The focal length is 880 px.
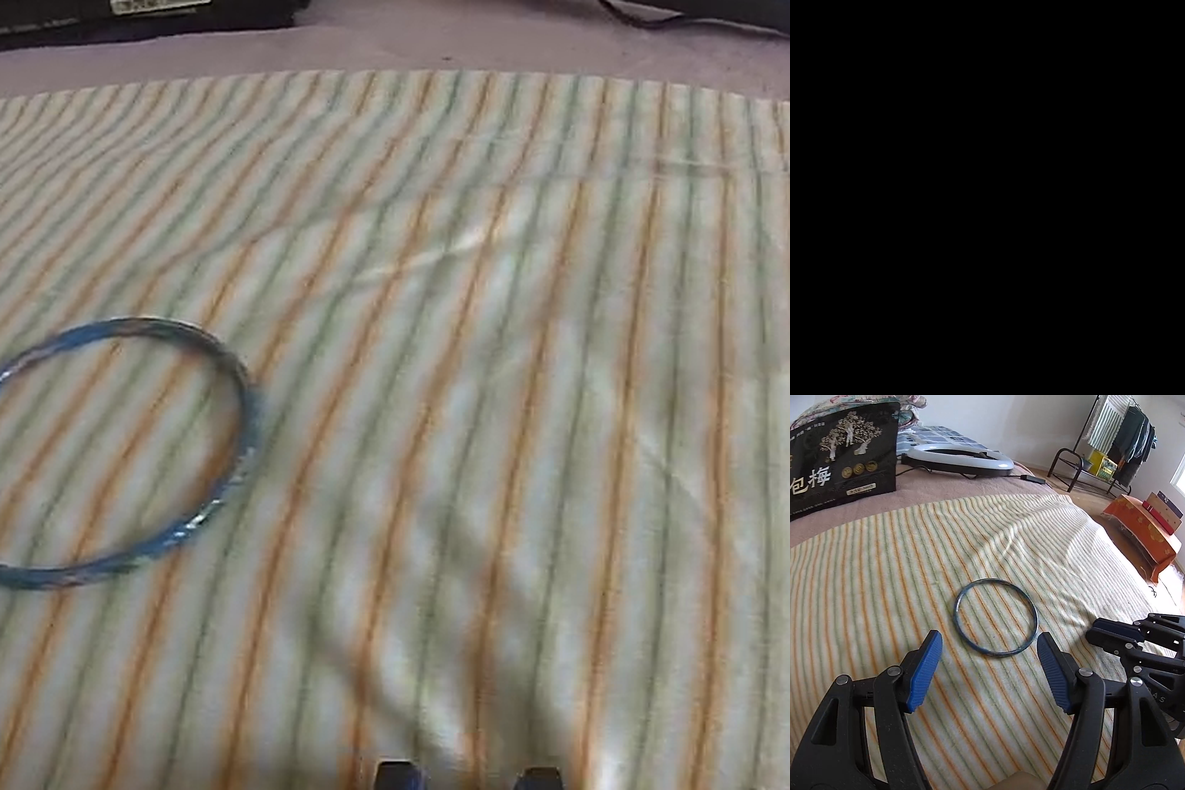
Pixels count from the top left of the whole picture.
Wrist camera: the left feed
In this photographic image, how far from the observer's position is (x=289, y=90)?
0.913ft

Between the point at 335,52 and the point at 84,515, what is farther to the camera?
the point at 335,52

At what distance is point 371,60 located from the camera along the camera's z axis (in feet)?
1.03

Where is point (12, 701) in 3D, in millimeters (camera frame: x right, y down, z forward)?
(-64, 48, 130)

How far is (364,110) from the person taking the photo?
265mm

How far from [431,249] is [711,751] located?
131mm

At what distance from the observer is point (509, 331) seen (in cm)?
18.5

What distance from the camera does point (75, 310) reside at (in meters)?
0.20

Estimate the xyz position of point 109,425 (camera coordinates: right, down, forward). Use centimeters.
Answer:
(-5.8, 0.5, 17.2)

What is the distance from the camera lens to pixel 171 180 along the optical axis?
0.24 meters

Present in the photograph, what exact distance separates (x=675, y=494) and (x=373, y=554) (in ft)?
0.18

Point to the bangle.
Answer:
(104,457)

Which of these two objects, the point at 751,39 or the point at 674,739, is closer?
the point at 674,739

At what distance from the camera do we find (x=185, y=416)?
173 mm

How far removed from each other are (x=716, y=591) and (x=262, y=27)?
0.31m

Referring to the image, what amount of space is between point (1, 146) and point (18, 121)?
0.065 feet

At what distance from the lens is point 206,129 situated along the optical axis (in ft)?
0.87

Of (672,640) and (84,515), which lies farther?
(84,515)
